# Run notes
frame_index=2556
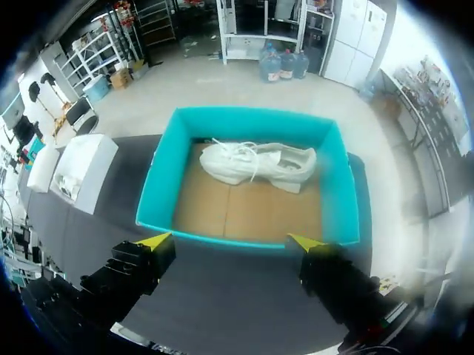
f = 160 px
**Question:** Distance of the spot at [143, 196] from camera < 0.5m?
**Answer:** yes

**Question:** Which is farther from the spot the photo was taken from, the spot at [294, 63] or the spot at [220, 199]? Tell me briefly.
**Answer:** Probably the spot at [294, 63].

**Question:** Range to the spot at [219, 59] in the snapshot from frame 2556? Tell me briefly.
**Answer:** 2.21m from the camera.

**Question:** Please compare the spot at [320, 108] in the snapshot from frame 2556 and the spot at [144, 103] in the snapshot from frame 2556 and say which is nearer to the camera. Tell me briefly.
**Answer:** I'd say the spot at [320, 108] in the snapshot from frame 2556.

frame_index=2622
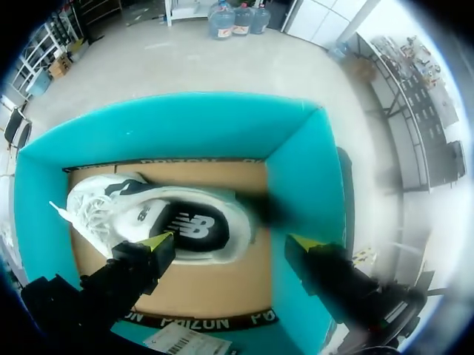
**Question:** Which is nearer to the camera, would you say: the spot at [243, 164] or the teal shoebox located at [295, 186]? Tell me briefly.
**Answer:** The teal shoebox located at [295, 186] is the nearer one.

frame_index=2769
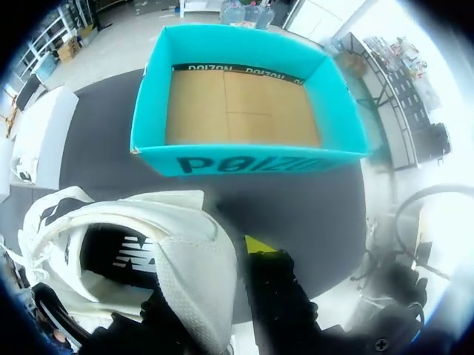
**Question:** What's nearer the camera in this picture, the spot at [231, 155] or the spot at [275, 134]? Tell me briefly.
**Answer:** Going with the spot at [231, 155].

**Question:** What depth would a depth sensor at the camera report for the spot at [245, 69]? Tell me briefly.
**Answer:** It's 0.34m away.

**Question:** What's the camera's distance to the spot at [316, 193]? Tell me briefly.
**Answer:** About 0.36m from the camera.

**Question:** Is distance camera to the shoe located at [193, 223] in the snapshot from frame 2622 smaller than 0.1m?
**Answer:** no

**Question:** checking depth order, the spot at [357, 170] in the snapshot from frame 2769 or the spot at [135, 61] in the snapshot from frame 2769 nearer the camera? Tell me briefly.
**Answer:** I'd say the spot at [135, 61] in the snapshot from frame 2769.

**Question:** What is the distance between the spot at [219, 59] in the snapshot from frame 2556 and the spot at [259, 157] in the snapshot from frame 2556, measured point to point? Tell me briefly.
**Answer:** The distance is about 2.83m.

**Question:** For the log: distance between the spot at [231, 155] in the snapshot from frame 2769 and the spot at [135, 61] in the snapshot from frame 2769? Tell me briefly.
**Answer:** Close to 0.47m.

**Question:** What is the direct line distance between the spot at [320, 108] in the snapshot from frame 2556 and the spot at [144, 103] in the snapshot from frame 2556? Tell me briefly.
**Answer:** My estimate is 2.36m.

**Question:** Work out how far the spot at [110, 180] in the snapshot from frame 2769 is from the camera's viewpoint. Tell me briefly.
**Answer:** Looks like 0.27m.

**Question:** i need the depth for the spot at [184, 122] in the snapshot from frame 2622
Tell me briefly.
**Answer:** It's 0.12m away.

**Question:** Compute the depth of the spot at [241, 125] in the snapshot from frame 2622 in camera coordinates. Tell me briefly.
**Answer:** I'd estimate 0.13m.

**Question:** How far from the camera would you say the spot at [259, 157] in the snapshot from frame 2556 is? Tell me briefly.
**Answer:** 0.33m from the camera.

